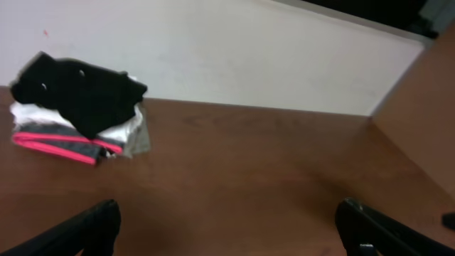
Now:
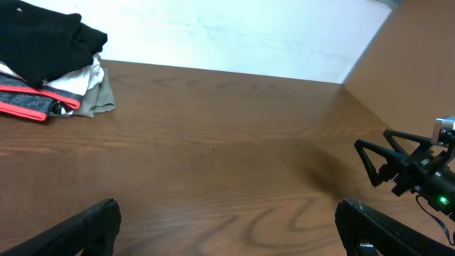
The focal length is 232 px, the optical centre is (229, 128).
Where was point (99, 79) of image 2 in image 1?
[138, 123]
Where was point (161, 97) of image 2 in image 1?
[190, 135]
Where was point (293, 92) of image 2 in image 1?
[316, 127]
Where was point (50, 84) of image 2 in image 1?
[100, 133]
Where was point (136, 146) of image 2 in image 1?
[166, 188]
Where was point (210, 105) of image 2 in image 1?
[234, 144]
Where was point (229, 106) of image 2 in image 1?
[252, 145]
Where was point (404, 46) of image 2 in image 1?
[437, 85]
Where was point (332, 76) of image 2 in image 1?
[359, 109]
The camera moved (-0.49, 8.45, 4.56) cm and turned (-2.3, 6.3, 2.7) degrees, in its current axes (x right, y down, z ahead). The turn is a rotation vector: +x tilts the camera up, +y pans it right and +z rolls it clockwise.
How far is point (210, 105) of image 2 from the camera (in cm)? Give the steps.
Same point in image 1: (234, 144)
Lens distortion: small
With the camera's turn undone = (234, 144) rotated by (2.3, -6.3, -2.7) degrees = (209, 135)
Parallax in y = 135 - 105 = 30 px
Pixels from centre = 135 - 128 = 7 px
Depth = (focal length * move down - pixels from centre * move ahead) / parallax = (232 * 8.45 - 7 * 4.56) / 30 = (1960.4 - 31.92) / 30 = 1928.48 / 30 = 64.3 cm
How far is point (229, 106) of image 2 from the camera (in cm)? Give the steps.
Same point in image 1: (252, 145)
Lens distortion: small
With the camera's turn undone = (252, 145) rotated by (2.3, -6.3, -2.7) degrees = (227, 135)
Parallax in y = 135 - 106 = 29 px
Pixels from centre = 135 - 128 = 7 px
Depth = (focal length * move down - pixels from centre * move ahead) / parallax = (232 * 8.45 - 7 * 4.56) / 29 = (1960.4 - 31.92) / 29 = 1928.48 / 29 = 66.5 cm
